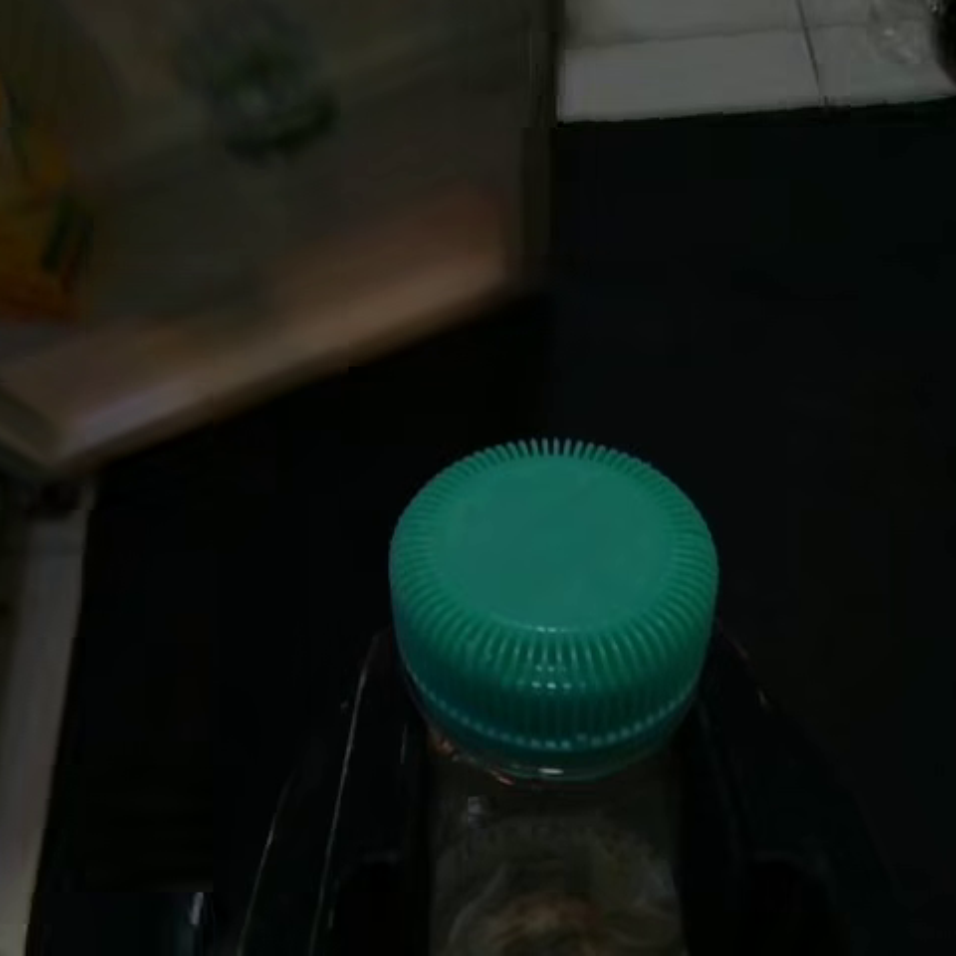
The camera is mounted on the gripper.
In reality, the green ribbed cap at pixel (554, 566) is 2.8 centimetres wide.
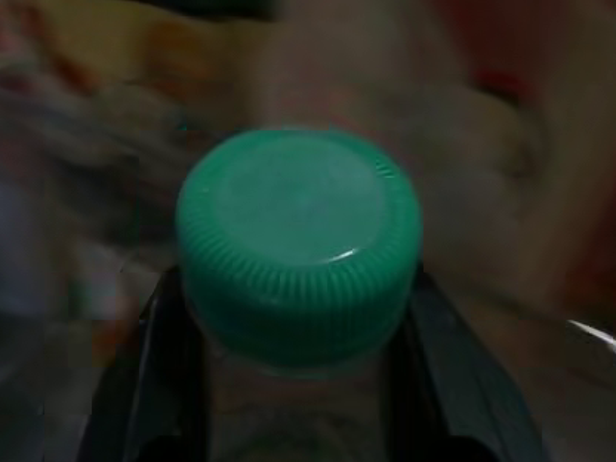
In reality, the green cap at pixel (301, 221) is 2.9 centimetres wide.
